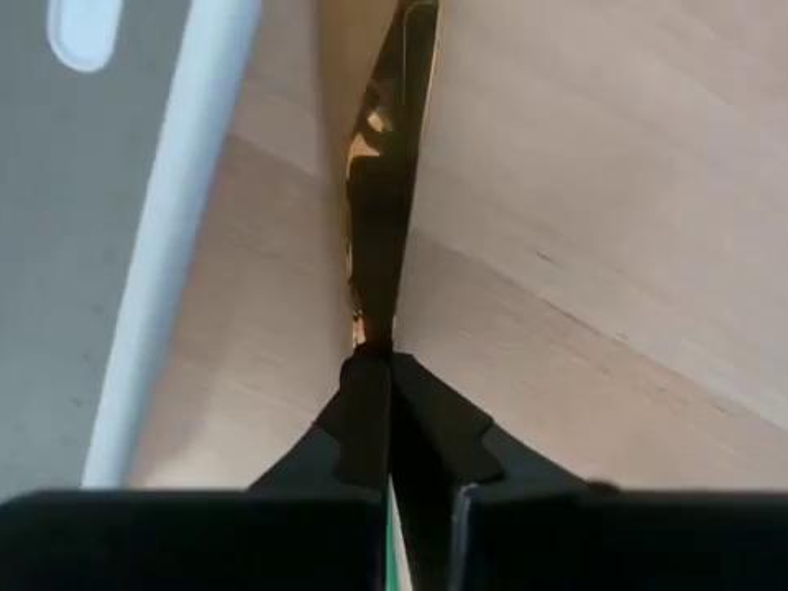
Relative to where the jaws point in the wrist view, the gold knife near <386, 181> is 4.1 centimetres up.
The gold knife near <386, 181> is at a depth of 9.9 centimetres.
